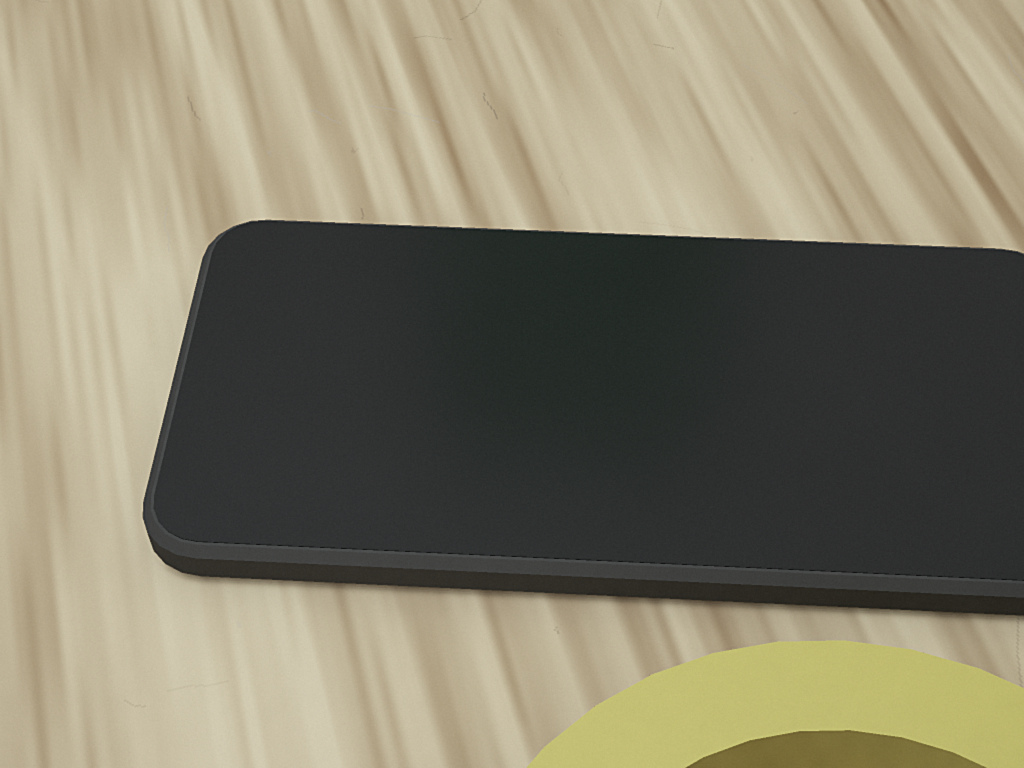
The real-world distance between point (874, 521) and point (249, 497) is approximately 96mm.
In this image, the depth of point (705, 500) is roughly 256mm.
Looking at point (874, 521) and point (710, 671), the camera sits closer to point (710, 671).
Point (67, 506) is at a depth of 266mm.
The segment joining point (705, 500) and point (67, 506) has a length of 102mm.
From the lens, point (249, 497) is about 257mm away.
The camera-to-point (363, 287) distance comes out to 285mm.
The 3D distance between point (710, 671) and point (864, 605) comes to 42mm.
